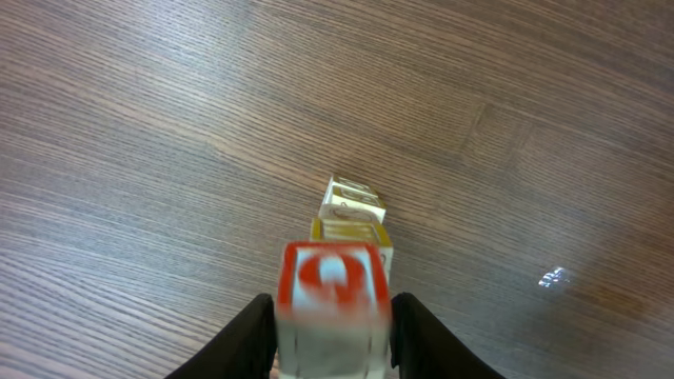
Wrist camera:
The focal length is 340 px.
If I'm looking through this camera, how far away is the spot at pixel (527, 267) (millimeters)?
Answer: 254 millimeters
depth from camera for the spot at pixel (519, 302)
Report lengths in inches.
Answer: 10.2 inches
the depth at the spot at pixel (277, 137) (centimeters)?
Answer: 23.0 centimeters
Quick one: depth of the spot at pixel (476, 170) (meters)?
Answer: 0.238 meters
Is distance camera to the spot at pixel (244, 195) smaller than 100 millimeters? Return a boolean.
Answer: false
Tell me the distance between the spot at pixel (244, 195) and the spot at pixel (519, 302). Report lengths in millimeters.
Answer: 221 millimeters
